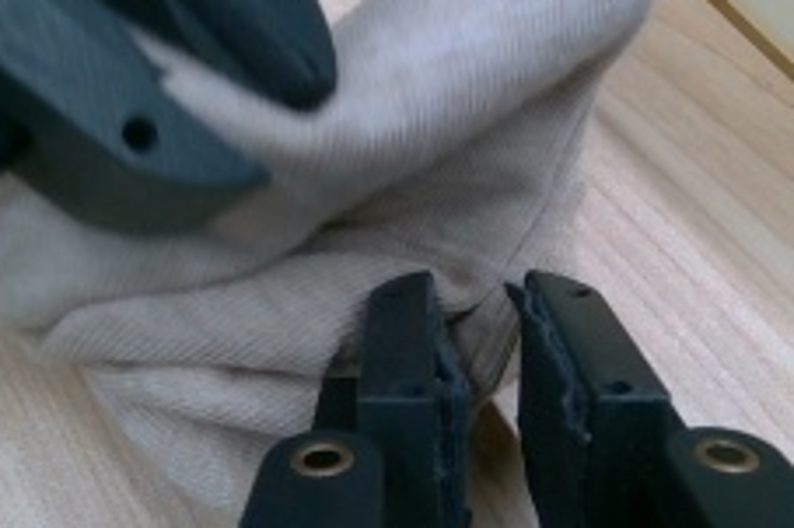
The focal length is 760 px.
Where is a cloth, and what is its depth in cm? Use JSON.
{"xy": [204, 319], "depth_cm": 7.9}
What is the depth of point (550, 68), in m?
0.07
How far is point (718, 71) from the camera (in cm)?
14.9
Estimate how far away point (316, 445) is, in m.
0.06
